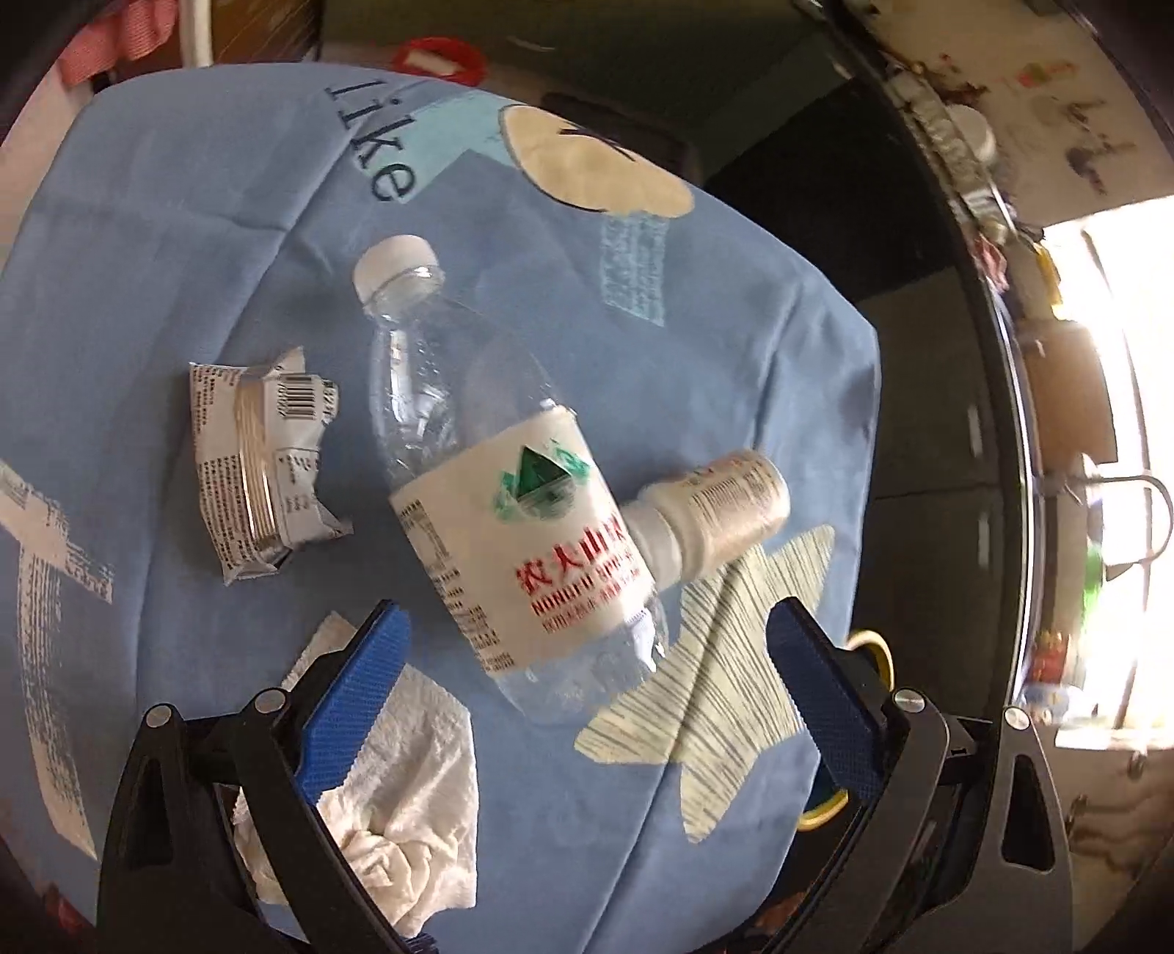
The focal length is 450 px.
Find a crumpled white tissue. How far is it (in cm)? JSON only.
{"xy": [412, 793], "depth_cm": 14.4}
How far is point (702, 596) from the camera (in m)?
0.223
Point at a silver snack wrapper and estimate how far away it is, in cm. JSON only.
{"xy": [254, 463], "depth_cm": 11.5}
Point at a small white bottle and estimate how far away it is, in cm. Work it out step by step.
Location: (723, 511)
Endpoints: (692, 473), (733, 561)
Apparent size = sqrt((733 - 692)^2 + (561 - 473)^2) = 97 px
Actual size ≈ 4.1 cm
Distance from the camera = focal length * actual size / apparent size = 450 * 4.1 / 97 = 19.0 cm
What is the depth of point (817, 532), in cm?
27.8
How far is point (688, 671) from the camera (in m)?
0.217
